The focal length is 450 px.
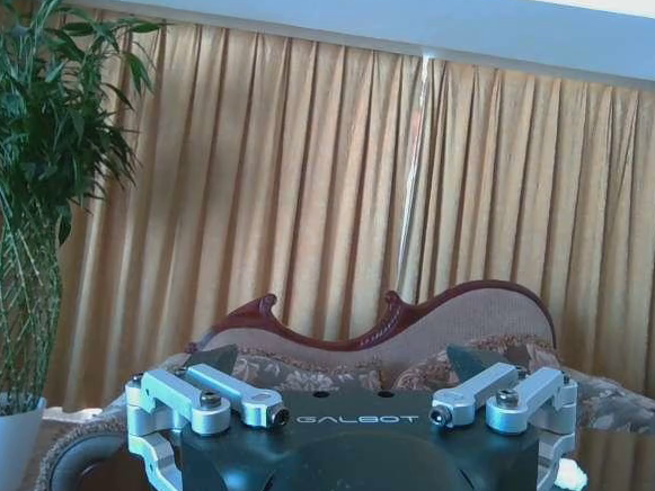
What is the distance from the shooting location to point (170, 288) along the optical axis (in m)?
2.514

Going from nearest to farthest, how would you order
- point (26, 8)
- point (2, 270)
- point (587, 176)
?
point (2, 270), point (26, 8), point (587, 176)

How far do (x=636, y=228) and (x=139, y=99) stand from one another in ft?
10.104

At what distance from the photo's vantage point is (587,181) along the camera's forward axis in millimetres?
2757

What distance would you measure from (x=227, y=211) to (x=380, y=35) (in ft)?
4.146

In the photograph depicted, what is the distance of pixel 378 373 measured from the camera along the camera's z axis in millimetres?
1841

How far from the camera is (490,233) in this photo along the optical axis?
2.705 meters

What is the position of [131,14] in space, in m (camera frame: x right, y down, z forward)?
(-1.115, -1.318, 2.502)

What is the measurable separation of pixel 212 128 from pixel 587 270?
240.7 centimetres

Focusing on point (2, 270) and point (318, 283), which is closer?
point (2, 270)

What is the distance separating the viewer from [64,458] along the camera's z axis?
42.04 inches

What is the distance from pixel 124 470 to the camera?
1.702 ft

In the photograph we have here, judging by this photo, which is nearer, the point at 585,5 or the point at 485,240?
the point at 585,5

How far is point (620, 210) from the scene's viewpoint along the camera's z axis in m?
2.770

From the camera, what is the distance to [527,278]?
2.666 meters

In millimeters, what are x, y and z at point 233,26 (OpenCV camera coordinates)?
(-540, -1266, 2556)

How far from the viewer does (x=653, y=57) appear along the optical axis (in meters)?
2.246

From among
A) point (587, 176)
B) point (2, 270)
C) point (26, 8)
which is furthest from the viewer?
point (587, 176)

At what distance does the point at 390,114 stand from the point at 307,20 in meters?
0.705

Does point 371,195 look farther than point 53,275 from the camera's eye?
Yes

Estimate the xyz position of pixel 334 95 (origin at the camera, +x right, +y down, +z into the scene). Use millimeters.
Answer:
(39, -883, 2612)

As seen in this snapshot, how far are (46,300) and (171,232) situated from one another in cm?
80.6

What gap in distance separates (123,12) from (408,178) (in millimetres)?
1876
